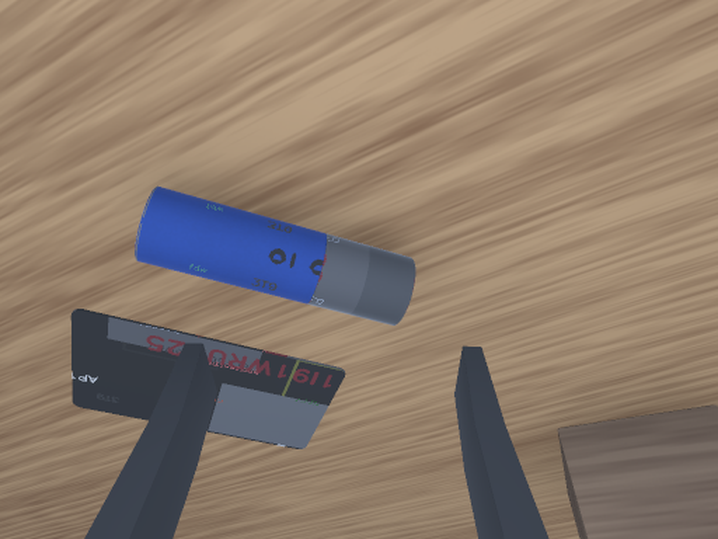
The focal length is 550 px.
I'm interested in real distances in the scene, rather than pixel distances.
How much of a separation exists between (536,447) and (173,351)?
0.139 metres

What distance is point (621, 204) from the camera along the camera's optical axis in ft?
0.440

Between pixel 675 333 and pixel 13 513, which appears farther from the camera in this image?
pixel 13 513

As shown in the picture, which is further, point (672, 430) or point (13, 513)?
point (13, 513)

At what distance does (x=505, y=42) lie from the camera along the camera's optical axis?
0.356 ft

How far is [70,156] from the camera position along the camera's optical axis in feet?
0.419

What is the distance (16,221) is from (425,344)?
11.8 cm

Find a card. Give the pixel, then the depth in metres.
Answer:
[244, 376], 0.183 metres

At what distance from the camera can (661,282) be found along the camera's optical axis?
0.497 feet

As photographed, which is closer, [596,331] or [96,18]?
[96,18]

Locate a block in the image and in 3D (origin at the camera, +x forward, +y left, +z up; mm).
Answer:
(644,475), at (180, -94, -68)

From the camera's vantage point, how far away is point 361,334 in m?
0.169

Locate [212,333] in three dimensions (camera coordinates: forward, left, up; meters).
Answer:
(0.169, 0.045, -0.020)

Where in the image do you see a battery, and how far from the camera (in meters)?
[272, 257], 0.126 meters

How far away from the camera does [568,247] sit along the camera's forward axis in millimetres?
144

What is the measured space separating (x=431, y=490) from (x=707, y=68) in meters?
0.189

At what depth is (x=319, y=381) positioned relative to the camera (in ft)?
0.602

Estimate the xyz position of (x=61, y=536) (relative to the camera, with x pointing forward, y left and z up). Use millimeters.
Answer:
(278, 151, -135)

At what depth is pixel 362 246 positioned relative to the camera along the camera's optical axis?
0.136m
